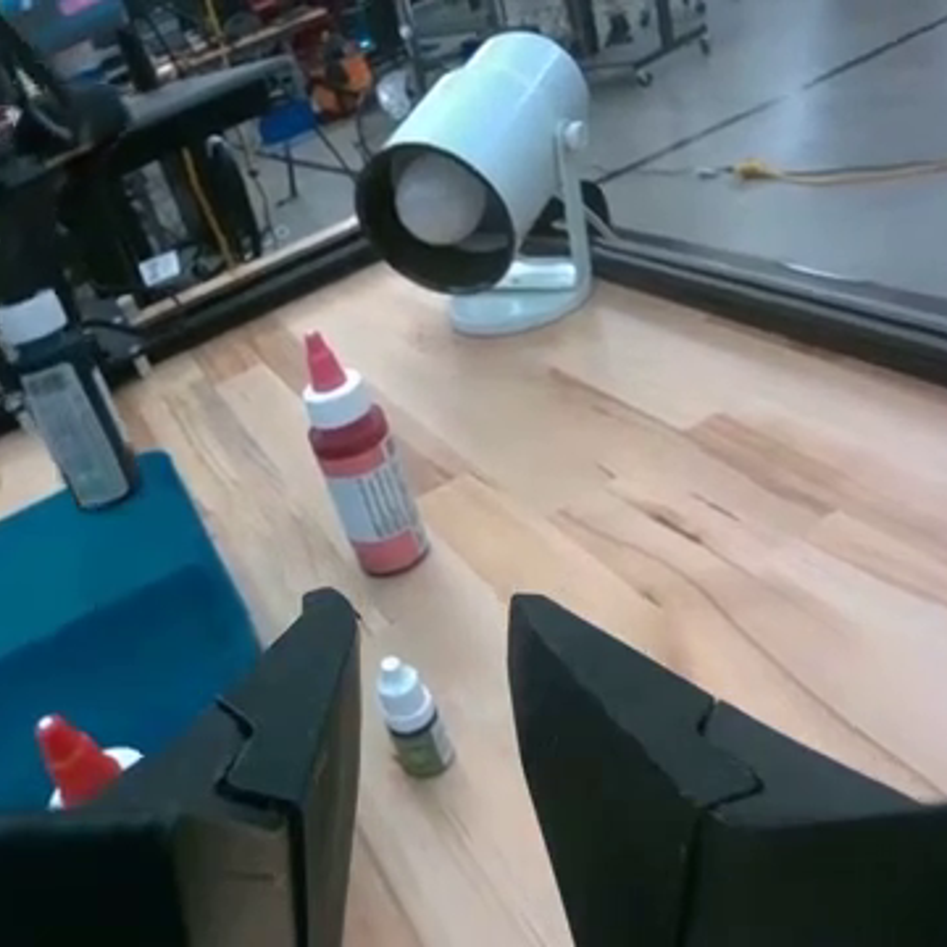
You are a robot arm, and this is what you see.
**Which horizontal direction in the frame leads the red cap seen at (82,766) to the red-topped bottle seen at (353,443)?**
right

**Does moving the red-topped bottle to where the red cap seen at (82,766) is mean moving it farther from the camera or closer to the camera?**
closer

